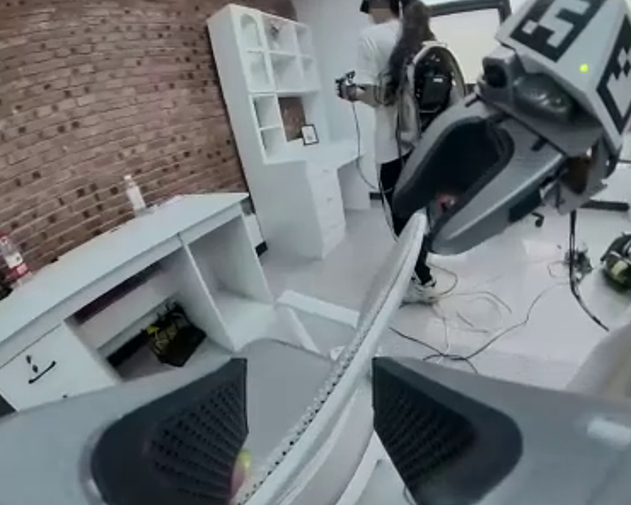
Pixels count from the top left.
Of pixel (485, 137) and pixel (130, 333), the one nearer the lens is pixel (485, 137).
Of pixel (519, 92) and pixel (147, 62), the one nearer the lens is pixel (519, 92).
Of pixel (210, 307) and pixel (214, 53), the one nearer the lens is pixel (210, 307).
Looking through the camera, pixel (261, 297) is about 145.9 cm away.
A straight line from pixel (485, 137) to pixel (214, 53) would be 211.2 cm long.
